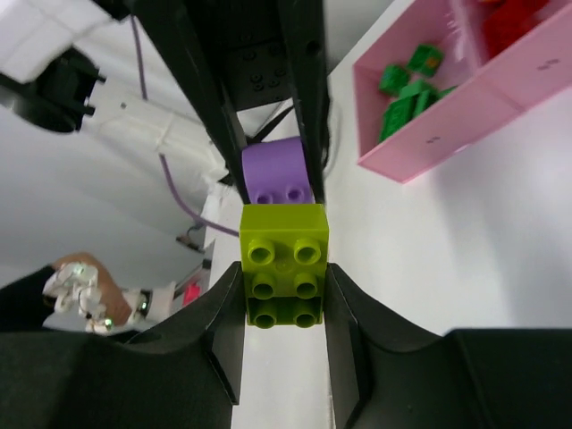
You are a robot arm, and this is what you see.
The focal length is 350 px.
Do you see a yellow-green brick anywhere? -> Yep.
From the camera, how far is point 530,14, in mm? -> Estimated at 308 millimetres.
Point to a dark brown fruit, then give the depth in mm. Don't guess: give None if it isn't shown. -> None
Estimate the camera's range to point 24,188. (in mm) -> Point 24,188 sits about 1244 millimetres away.
